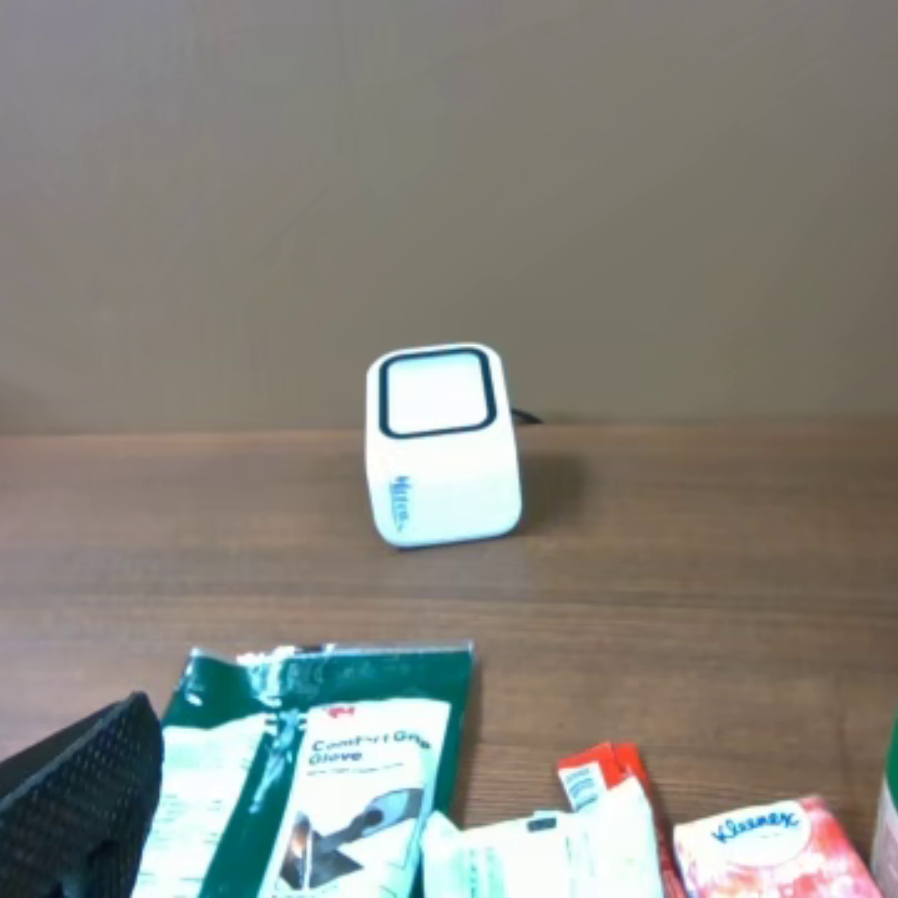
**Question:** Lateral offset, tool tip to the teal packet? Report lengths in meters.
**Answer:** left: 0.102 m

**Question:** To aim straight at the barcode at (577, 777), how far up or down in the tool frame should the gripper travel? Report lengths in meters.
**Answer:** down: 0.179 m

**Question:** Suppose you drive the end effector forward by 0.054 m. Would you still come up short of the package at (772, 849)?
**Answer:** yep

**Question:** What's the remaining forward stroke to the barcode at (577, 777)? Report lengths in meters.
**Answer:** 0.163 m

**Question:** gripper to the package at (772, 849): go left or go right?
**Answer:** right

**Question:** Please estimate how far the teal packet lies ahead of the gripper tips along its pointing axis. Report lengths in meters.
**Answer:** 0.187 m

**Question:** How far do the fingertips need to slide left or right to match up with the barcode at (577, 777)? Report lengths in meters.
**Answer:** right: 0.009 m

